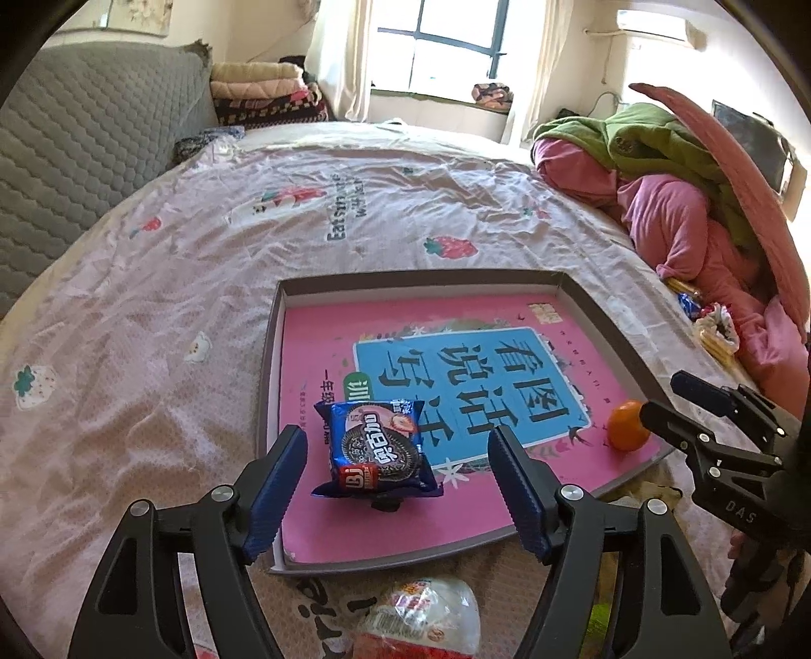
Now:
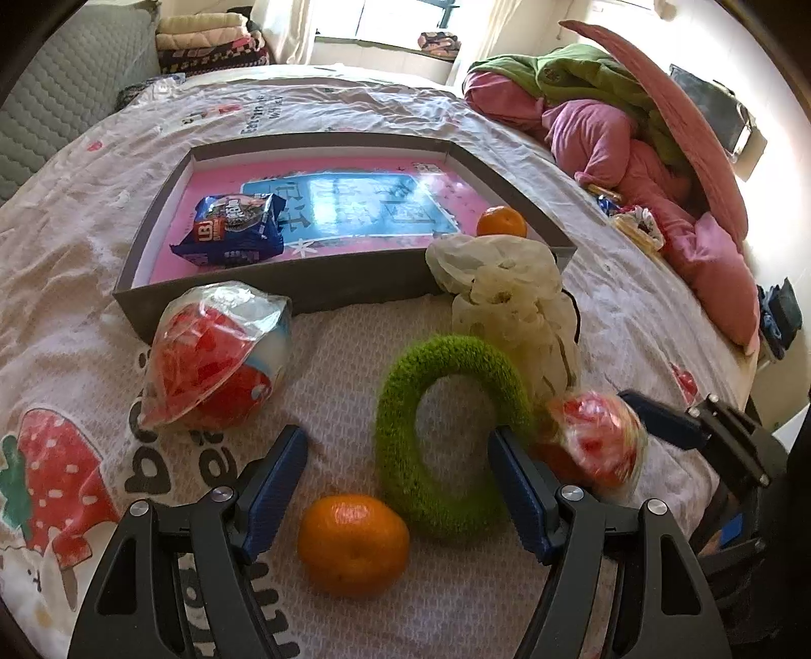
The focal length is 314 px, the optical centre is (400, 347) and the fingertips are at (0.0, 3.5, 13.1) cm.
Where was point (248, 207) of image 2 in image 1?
[393, 433]
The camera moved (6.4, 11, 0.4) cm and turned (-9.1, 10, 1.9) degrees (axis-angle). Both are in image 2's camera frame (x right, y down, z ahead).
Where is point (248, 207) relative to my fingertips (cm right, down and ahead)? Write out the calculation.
Match in image 1: (393, 433)
Lens distortion: too large to triangulate
Depth ≈ 16.5 cm
Right of the camera ≈ -9.5 cm
Down from the camera ≈ -8.8 cm
Offset = (right, down, depth) − fingertips = (-9.5, -8.8, 16.5) − (0.0, 3.5, 13.1) = (-9.5, -12.3, 3.4) cm
Between the fingers? no
